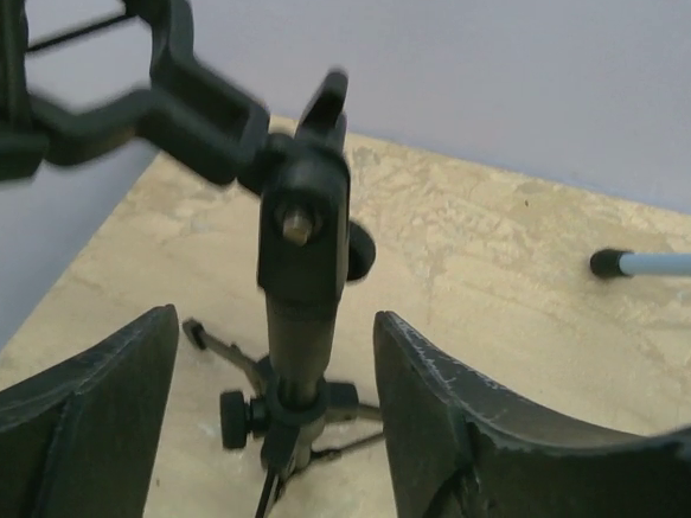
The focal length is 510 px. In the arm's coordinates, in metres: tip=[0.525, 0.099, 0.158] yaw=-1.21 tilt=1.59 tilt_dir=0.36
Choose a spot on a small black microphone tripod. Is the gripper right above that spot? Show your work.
Small black microphone tripod: pixel (302, 228)
Going straight down, the gripper lands at: (274, 320)
Error right in the picture ≈ 0.008 m
Error up in the picture ≈ -0.016 m (as if seen from straight overhead; perspective puts the point's pixel above the landing spot)
Picture right, in the arm's axes = (cos(yaw), sin(yaw)) = (cos(-1.21), sin(-1.21)) = (0.353, -0.936)
Picture up, in the arm's axes = (-sin(yaw), cos(yaw)) = (0.936, 0.353)
Move = error right · picture right + error up · picture up = 0.008 · (0.353, -0.936) + (-0.016) · (0.936, 0.353) = (-0.012, -0.013) m
New position = tip + move = (0.525, 0.099) + (-0.012, -0.013) = (0.513, 0.086) m
Length of the move = √((-0.012)² + (-0.013)²) = 0.018 m
Lined up (within 0.02 m)? 0.018 < 0.02, so yes
